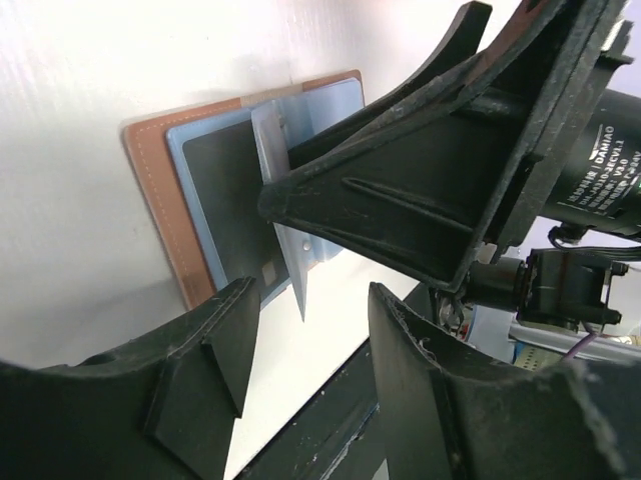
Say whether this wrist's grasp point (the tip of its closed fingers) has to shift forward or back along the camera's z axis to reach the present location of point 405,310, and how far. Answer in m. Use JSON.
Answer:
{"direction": "back", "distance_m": 0.041}

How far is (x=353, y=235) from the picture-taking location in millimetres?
155

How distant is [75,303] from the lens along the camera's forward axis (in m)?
0.14

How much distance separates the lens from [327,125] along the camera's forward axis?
0.742ft

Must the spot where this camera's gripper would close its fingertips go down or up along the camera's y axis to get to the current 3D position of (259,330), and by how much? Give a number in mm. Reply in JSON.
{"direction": "down", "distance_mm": 31}

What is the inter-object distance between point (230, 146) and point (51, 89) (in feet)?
0.23

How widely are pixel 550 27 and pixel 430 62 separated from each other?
3.01 inches

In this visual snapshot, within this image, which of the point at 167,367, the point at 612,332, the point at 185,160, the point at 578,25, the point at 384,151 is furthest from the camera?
the point at 612,332

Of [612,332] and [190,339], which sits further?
[612,332]

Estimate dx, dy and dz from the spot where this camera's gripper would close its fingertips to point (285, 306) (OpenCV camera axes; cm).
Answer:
(-1.8, 2.0, 7.8)

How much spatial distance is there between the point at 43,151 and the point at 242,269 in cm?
9.5

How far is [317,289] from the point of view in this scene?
25.1cm

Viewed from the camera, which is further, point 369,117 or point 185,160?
point 369,117

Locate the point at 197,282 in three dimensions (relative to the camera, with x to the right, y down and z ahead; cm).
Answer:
(-5.7, 1.7, 17.6)

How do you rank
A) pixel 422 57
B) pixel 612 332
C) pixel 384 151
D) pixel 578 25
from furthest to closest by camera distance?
pixel 612 332 > pixel 422 57 > pixel 384 151 > pixel 578 25

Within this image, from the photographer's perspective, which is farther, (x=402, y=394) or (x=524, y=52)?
(x=524, y=52)

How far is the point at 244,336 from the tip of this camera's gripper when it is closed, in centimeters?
3.5

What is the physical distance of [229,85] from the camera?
0.581 feet

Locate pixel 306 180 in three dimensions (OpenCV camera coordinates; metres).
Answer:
(-0.007, -0.024, 0.149)

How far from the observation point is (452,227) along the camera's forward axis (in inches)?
5.58

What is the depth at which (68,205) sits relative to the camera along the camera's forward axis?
132mm

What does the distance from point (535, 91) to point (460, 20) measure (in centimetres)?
8.2

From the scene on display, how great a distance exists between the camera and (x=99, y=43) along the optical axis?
0.13 metres

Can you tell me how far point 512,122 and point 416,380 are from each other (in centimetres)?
9.5

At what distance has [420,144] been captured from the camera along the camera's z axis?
0.452ft

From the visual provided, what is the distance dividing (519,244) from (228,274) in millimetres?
128

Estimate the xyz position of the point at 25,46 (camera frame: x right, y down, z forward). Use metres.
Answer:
(-0.090, -0.060, 0.117)
